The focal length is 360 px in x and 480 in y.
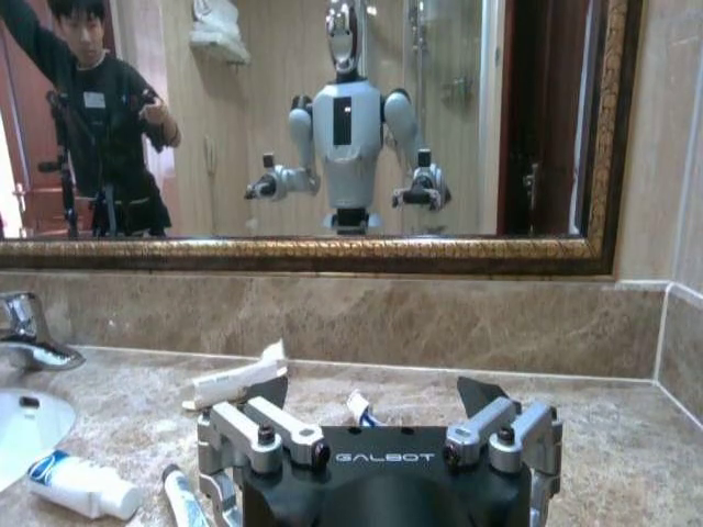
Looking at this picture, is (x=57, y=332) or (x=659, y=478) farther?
(x=57, y=332)

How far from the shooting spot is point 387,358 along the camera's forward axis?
0.623m

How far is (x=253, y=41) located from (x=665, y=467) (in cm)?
278.6

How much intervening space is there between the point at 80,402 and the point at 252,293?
1.016ft

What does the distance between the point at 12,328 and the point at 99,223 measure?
1.032 meters

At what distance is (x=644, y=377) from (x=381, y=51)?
7.493ft

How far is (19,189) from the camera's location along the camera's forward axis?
6.404ft

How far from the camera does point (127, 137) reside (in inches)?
61.60

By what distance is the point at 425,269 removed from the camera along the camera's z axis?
1.942 ft

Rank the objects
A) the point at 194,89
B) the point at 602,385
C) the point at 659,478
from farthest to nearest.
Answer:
the point at 194,89 → the point at 602,385 → the point at 659,478

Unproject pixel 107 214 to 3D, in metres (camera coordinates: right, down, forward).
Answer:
(-1.077, -0.182, 1.533)

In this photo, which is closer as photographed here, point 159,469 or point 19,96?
point 159,469

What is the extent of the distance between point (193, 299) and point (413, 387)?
43.0cm

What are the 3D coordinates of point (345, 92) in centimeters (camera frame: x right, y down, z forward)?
(-3.6, -49.5, 132.0)

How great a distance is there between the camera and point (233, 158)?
264.1 centimetres

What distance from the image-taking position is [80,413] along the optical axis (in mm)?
566

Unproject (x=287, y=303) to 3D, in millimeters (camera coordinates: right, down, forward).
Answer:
(-123, 45, 647)

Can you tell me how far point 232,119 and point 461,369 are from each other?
2487mm

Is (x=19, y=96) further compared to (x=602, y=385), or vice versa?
(x=19, y=96)

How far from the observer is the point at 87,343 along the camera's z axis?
2.445 ft

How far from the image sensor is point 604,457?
0.442 metres

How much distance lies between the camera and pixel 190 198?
2.247m

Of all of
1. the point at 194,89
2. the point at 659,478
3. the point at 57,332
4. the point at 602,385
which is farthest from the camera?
the point at 194,89
